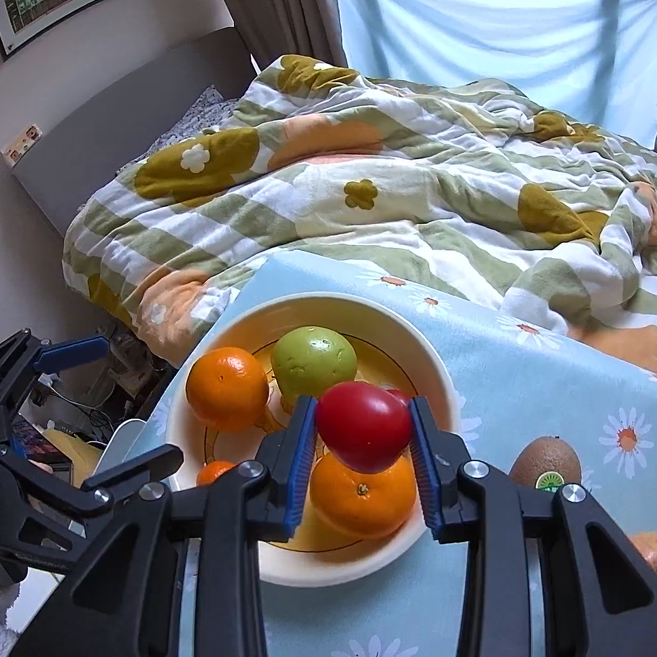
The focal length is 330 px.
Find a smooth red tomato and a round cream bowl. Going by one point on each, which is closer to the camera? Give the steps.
Smooth red tomato: pixel (363, 425), depth ≈ 10.2 cm
Round cream bowl: pixel (434, 370), depth ≈ 20.1 cm
Compare the depths: 10.2 < 20.1
Answer: smooth red tomato
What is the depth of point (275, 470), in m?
0.08
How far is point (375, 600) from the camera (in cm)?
15.6
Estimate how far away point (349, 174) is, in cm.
61.1
